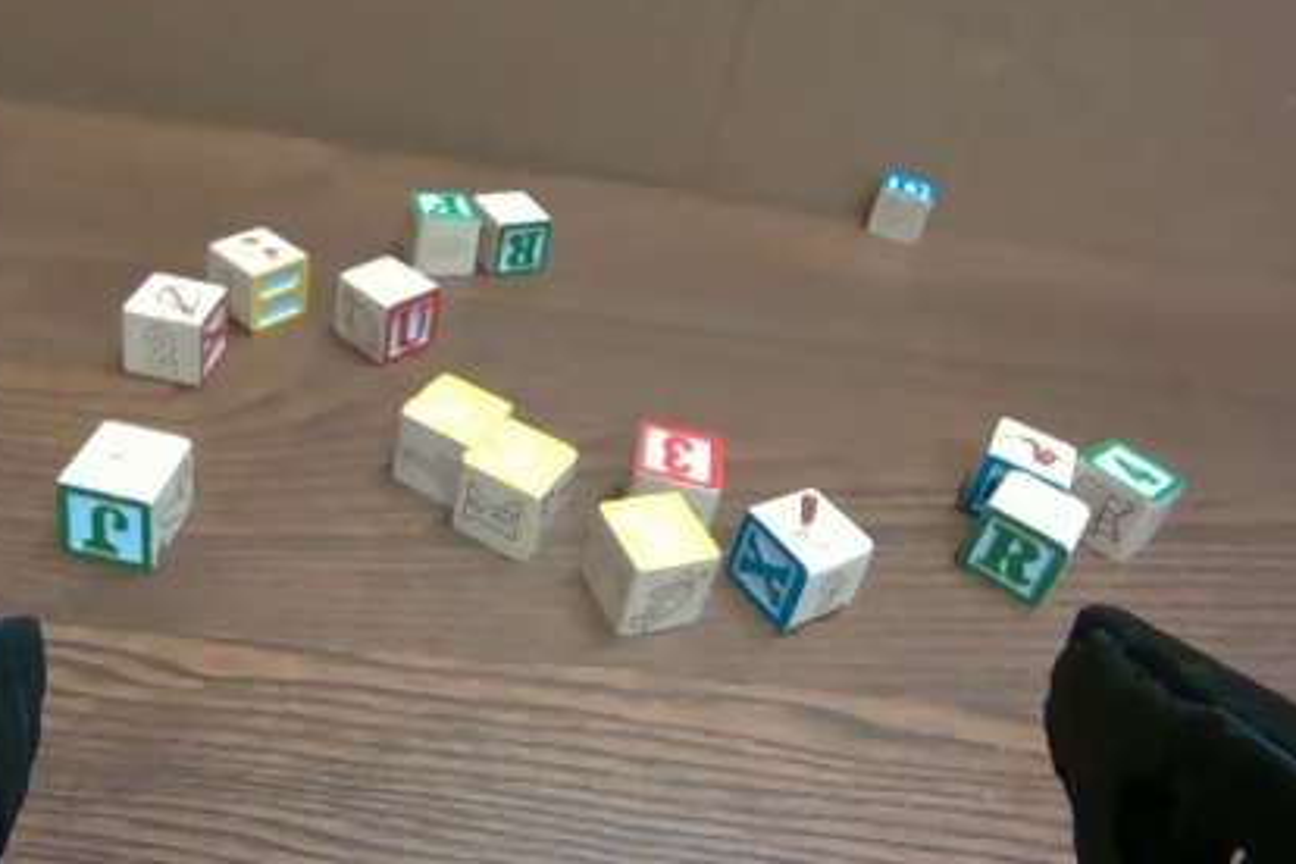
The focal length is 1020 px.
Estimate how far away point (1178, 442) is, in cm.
46.8
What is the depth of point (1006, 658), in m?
0.34
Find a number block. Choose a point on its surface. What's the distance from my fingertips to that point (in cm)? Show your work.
Where the fingertips would meet: at (496, 663), depth ≈ 9.5 cm
Number block: at (123, 483), depth ≈ 30.0 cm
Ahead = object depth - fingertip depth = 30.0 - 9.5 = 20.5 cm
Right of the fingertips ≈ -11.2 cm
Down from the fingertips ≈ 2.0 cm
Distance = sqrt(ahead^2 + right^2 + down^2) = sqrt(20.5^2 + (-11.2)^2 + 2.0^2) = 23.4 cm
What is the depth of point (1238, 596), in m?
0.38
